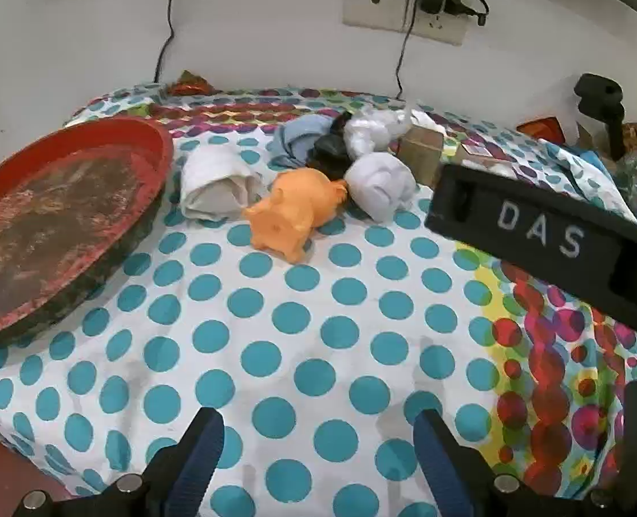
**Question:** If I drew a straight line from the surface at [387, 107] to the surface at [477, 260], how long would it be? Answer in mm. Don't use digits.
**Answer:** two hundred ninety-six millimetres

**Question:** From this vantage point, how far off is the surface at [570, 377]? Answer in mm. Don't use digits.
**Answer:** two hundred six millimetres

**Question:** Would you say the surface at [390, 60] is behind the surface at [121, 438], depth-wise, from the camera's view? True or false?
**Answer:** true

